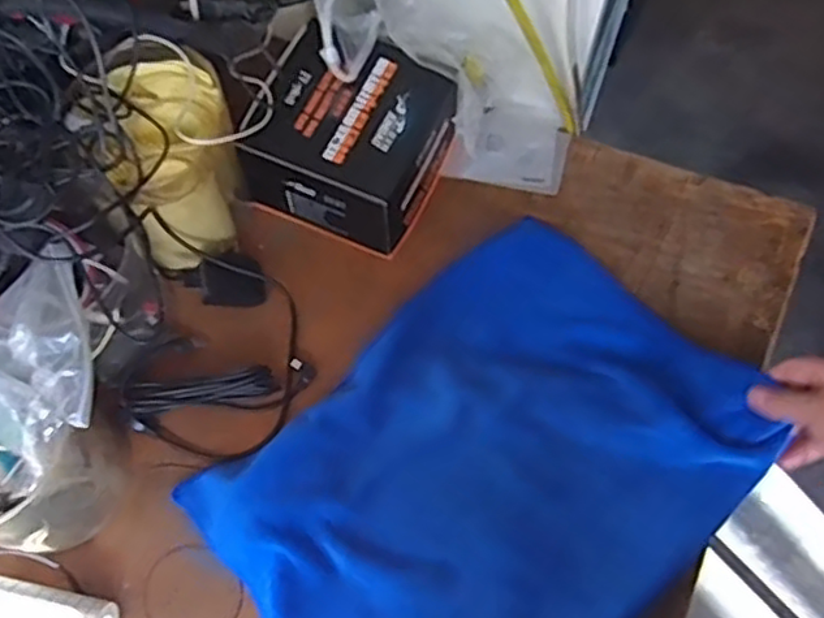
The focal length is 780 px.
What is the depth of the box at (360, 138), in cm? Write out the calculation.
Edge pixels: (387, 41), (311, 227)
Real span ≈ 16.2 cm
Apparent span = √((387 - 311)² + (227 - 41)²) = 201 px
Distance = focal length × real span / apparent span = 780 × 16.2 / 201 = 62.9 cm
